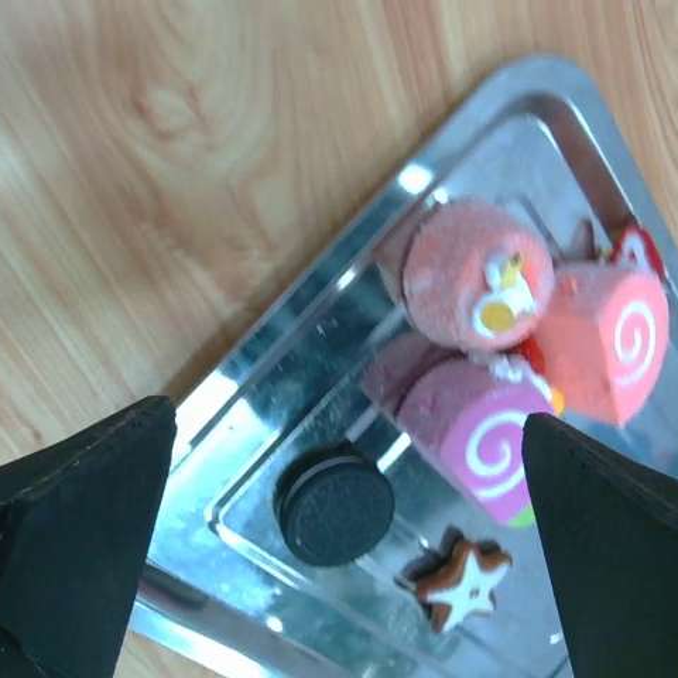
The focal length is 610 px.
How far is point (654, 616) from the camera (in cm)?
8.4
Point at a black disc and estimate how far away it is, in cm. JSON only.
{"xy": [336, 493], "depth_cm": 22.9}
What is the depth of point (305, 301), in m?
0.207
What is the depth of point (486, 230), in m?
0.206
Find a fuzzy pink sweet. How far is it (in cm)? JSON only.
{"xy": [602, 324], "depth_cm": 21.7}
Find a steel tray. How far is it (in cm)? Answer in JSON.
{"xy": [262, 615], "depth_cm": 24.9}
